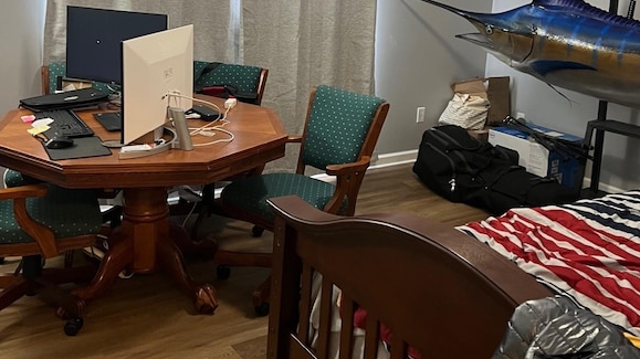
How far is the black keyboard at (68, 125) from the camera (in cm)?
269.7
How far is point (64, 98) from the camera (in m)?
2.967
